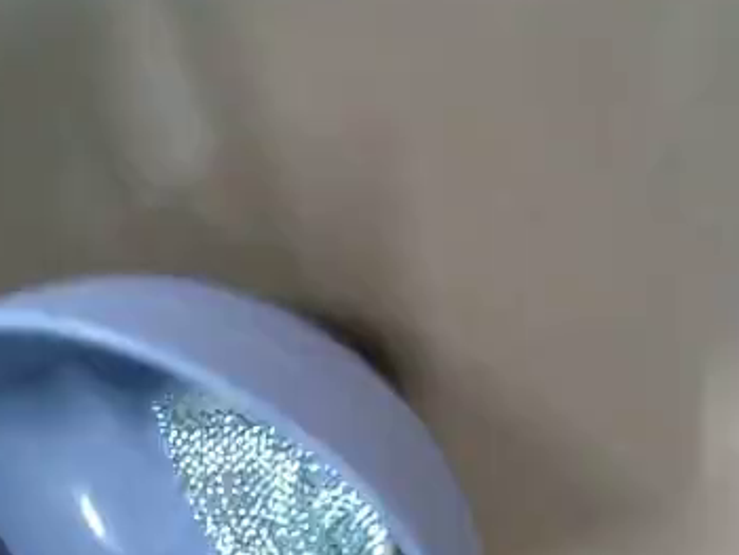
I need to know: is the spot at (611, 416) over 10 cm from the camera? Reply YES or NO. YES
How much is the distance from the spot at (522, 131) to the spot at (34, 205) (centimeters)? Around 11.9 cm
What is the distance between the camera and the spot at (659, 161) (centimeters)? Around 14.6 cm
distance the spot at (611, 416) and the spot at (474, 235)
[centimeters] Around 5.0 cm
